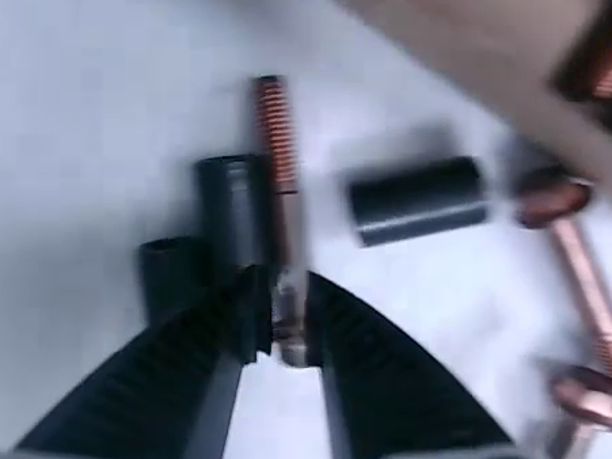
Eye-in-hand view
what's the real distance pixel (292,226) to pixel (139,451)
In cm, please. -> Looks like 7.9 cm.
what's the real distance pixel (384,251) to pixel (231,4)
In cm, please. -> Looks like 7.6 cm.
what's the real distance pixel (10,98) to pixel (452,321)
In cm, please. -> Looks like 13.2 cm.
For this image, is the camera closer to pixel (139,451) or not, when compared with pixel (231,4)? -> Yes
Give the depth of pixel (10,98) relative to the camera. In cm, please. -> Looks like 15.8 cm.
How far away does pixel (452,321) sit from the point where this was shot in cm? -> About 17.0 cm.
